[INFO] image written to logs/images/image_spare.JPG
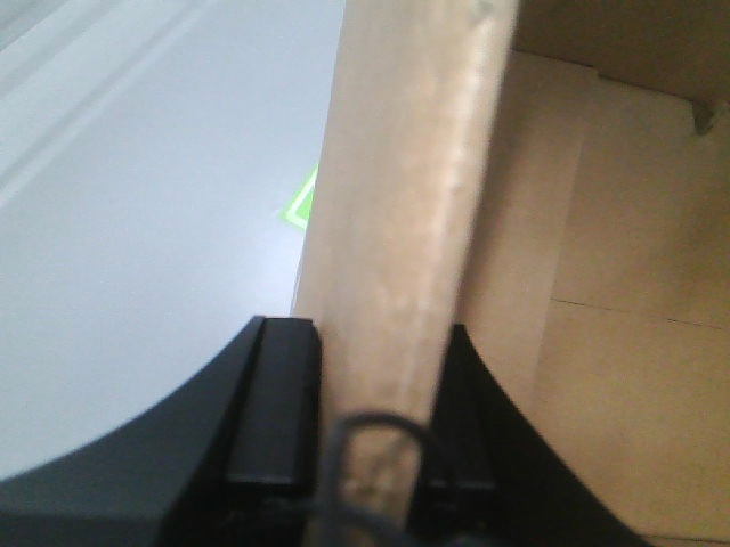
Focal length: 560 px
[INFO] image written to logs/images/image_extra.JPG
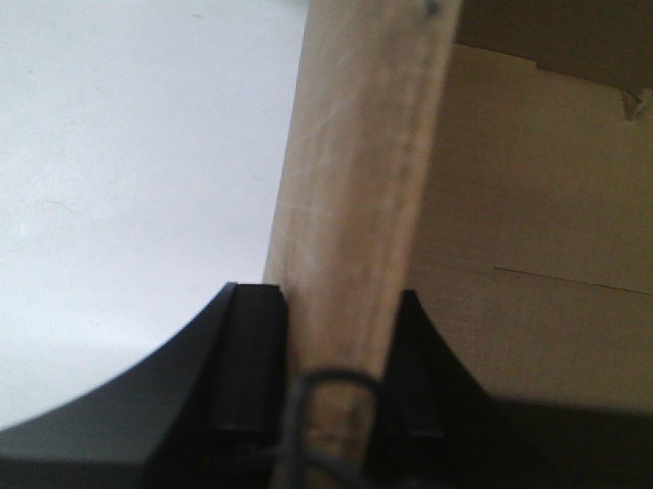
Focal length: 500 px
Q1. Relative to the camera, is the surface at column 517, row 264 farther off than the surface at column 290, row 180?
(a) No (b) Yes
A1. (b)

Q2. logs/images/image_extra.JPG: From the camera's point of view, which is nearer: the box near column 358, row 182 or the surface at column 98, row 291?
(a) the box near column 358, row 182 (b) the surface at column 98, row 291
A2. (a)

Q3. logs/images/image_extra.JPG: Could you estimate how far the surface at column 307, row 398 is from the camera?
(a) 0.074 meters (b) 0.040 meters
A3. (a)

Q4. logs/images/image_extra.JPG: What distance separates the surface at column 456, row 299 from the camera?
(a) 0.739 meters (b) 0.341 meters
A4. (b)

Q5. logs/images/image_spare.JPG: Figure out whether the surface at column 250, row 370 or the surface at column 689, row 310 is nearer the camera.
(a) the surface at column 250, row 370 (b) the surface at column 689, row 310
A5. (a)

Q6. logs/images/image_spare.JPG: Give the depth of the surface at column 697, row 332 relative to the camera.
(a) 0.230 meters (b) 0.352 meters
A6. (b)

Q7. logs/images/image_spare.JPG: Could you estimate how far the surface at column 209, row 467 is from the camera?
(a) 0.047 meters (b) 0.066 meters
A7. (b)

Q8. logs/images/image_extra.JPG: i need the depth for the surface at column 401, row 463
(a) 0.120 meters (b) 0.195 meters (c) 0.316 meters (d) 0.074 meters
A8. (d)

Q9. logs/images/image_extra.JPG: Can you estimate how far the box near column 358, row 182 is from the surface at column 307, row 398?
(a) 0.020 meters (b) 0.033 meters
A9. (b)

